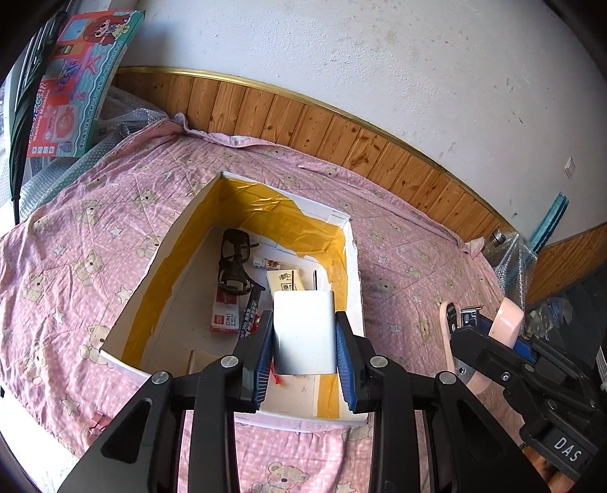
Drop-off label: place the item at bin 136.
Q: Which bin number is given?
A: Bin 136
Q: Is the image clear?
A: Yes, it is fairly sharp and well lit, with darker corners.
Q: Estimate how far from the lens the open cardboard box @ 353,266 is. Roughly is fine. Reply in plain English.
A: The camera is 29 cm from the open cardboard box @ 353,266.
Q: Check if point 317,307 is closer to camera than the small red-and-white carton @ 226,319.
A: yes
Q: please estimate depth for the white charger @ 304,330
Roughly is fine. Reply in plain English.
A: Roughly 11 cm from the viewpoint.
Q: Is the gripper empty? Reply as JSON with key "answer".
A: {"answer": "no"}
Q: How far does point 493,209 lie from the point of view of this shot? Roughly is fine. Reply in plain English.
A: Its depth is about 72 cm.
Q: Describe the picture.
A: A black gripper holds a white block over an open box of small items, which sits on a pink cloth printed with bears.
